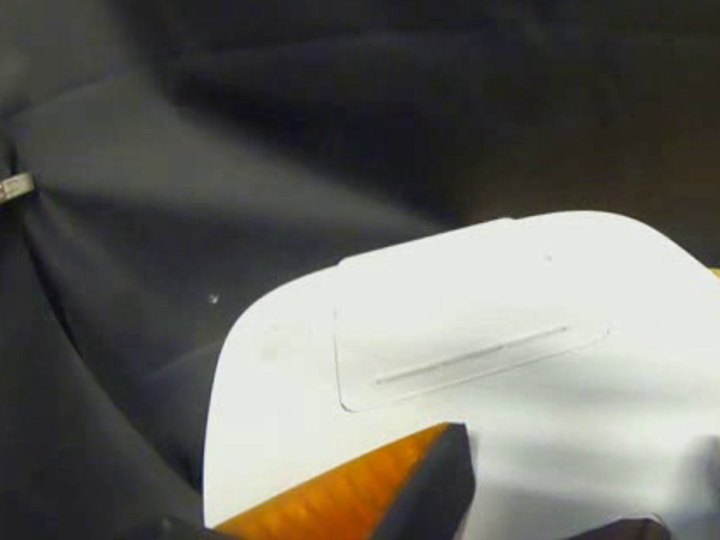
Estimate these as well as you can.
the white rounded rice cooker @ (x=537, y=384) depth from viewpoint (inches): 8
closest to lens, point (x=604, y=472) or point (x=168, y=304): point (x=604, y=472)
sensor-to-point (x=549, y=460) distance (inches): 6
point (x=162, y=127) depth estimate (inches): 22
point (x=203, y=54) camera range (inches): 20
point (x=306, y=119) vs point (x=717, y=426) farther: point (x=306, y=119)
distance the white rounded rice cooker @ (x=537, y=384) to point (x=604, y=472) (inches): 2
